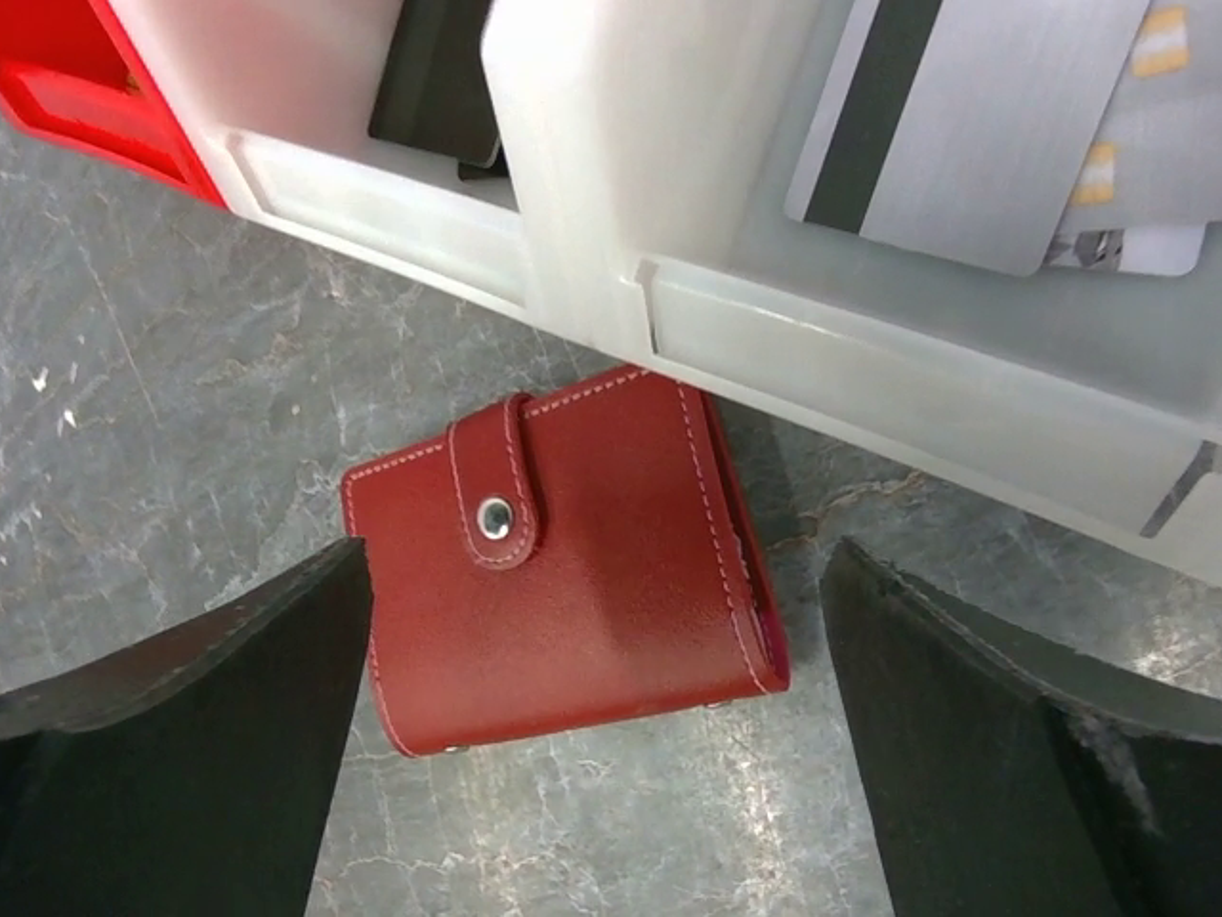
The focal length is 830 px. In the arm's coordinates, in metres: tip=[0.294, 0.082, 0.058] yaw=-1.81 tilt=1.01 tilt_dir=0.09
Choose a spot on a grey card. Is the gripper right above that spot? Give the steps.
Grey card: at (1173, 157)
Going straight down, the gripper lands at: (661, 545)
Error right in the image ≈ 0.095 m
Error up in the image ≈ 0.071 m
Image right, in the arm's axes = (cos(yaw), sin(yaw)) = (cos(-1.81), sin(-1.81)) = (-0.237, -0.972)
Image up, in the arm's axes = (-sin(yaw), cos(yaw)) = (0.972, -0.237)
Move = error right × image right + error up × image up = 0.095 × (-0.237, -0.972) + 0.071 × (0.972, -0.237) = (0.046, -0.109) m
Target = tip + move = (0.294, 0.082) + (0.046, -0.109) = (0.340, -0.027) m
Distance to move = √(0.046² + (-0.109)²) = 0.118 m
Lined up (within 0.02 m)? 0.118 ≥ 0.02, so no
